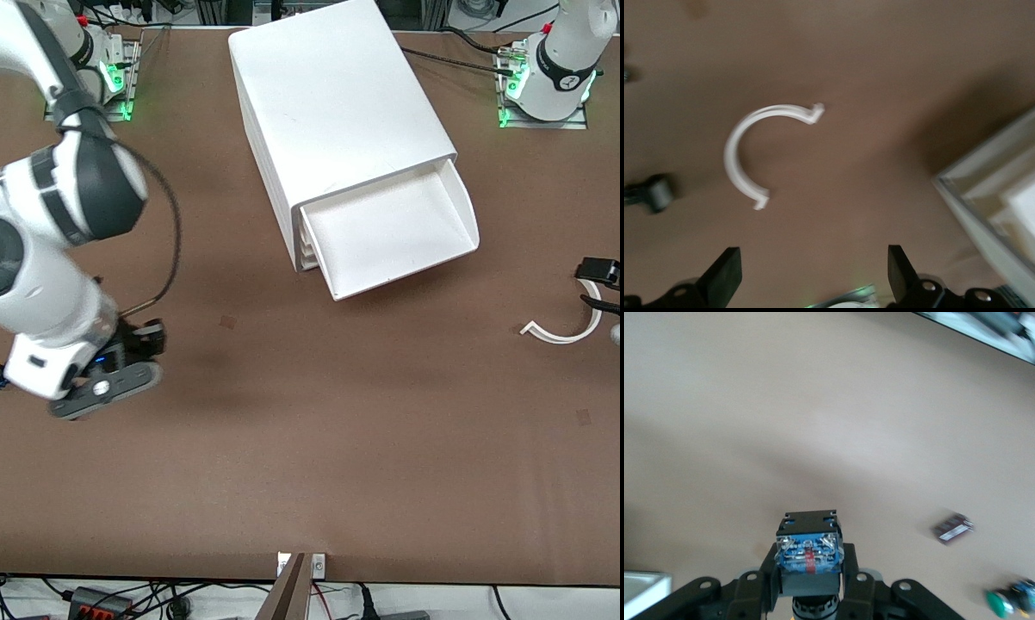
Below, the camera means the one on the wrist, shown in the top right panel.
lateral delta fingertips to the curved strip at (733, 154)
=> left: 13.7 cm
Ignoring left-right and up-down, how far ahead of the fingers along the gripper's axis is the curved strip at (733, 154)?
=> 21.0 cm
